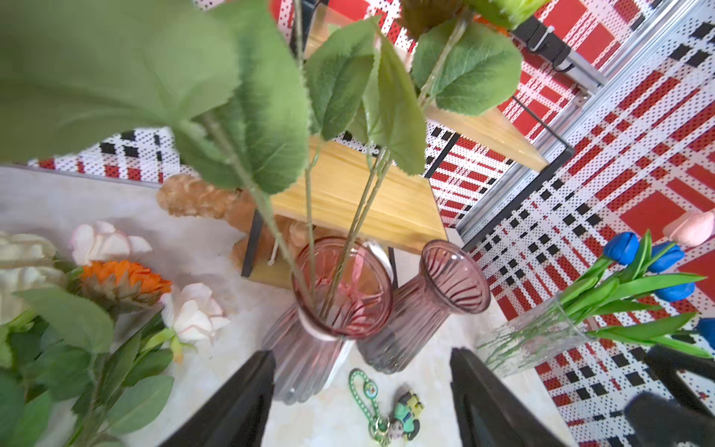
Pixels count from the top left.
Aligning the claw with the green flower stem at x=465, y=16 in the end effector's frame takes 2.8 inches to the right and 5.0 inches up.
